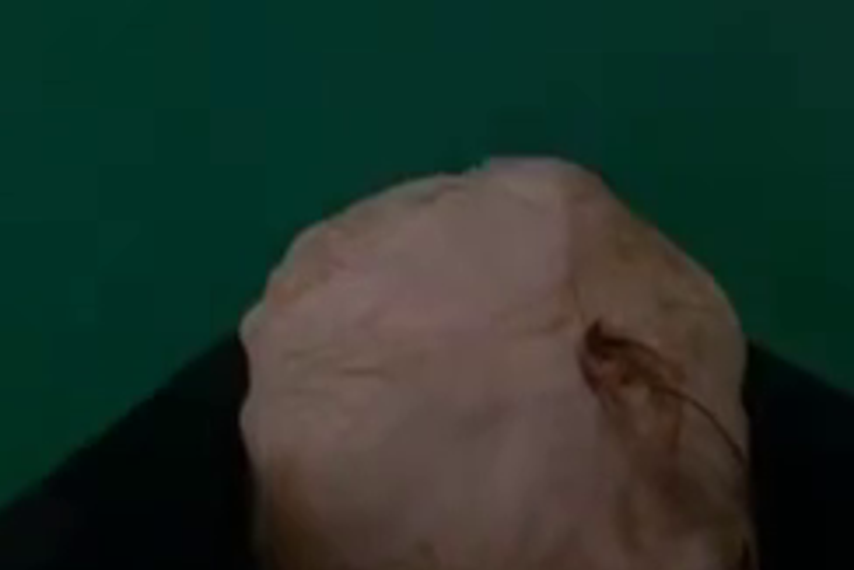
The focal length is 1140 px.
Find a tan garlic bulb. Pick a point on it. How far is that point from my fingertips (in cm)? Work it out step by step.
Where the fingertips would meet: pixel (491, 386), depth ≈ 11.0 cm
Tan garlic bulb: pixel (491, 438), depth ≈ 7.8 cm
Forward = object depth - fingertip depth = 7.8 - 11.0 = -3.2 cm
Right of the fingertips ≈ -0.3 cm
Down from the fingertips ≈ -0.2 cm
Distance = √(forward² + right² + down²) = √((-3.2)² + (-0.3)² + (-0.2)²) = 3.2 cm
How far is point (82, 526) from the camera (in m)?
0.07
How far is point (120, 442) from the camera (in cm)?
7.9
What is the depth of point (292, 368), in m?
0.09
